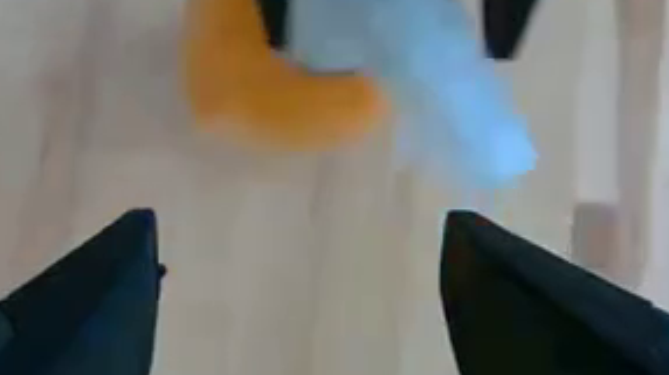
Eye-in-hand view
Seen from the camera, the spot at pixel column 266, row 282 lies at a depth of 16.2 inches.
The spot at pixel column 651, row 227 appears at a camera distance of 18.3 inches.
The picture puts the spot at pixel column 604, row 285 at a depth of 3.3 inches.
Weighing the spot at pixel column 462, row 50 against the spot at pixel column 255, row 154 for camera distance, the nearer is the spot at pixel column 462, row 50.
Looking through the camera, the spot at pixel column 36, row 68 is about 14.8 inches away.
